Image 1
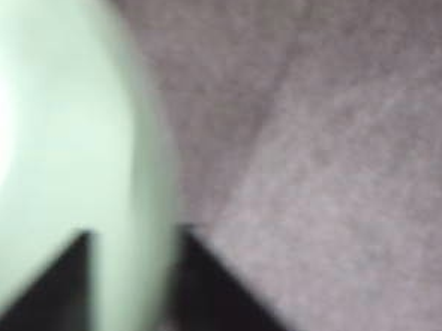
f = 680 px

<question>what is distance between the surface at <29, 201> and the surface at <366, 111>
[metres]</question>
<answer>~0.080 m</answer>
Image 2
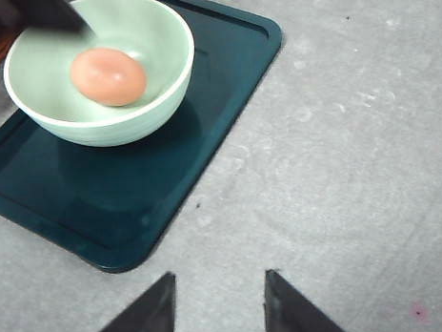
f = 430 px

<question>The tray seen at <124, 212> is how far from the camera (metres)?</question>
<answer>Around 0.304 m.</answer>
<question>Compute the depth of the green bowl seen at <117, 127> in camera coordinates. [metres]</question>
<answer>Roughly 0.280 m.</answer>
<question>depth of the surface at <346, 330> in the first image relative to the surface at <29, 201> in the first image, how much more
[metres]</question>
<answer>Close to 0.030 m.</answer>
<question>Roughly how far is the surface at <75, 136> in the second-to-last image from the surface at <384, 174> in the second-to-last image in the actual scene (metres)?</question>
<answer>Straight line: 0.074 m.</answer>
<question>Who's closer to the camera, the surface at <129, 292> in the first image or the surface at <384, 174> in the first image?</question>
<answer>It looks like the surface at <129, 292> in the first image is nearer.</answer>
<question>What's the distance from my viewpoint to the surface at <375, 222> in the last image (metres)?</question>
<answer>It's about 0.299 m away.</answer>
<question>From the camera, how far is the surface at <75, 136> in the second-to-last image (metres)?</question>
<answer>It's roughly 0.141 m from the lens.</answer>
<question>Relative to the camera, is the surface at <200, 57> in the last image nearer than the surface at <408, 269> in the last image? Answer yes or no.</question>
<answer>no</answer>
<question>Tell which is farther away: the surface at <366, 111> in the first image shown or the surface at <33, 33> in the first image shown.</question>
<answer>The surface at <366, 111> in the first image shown, I'd say.</answer>
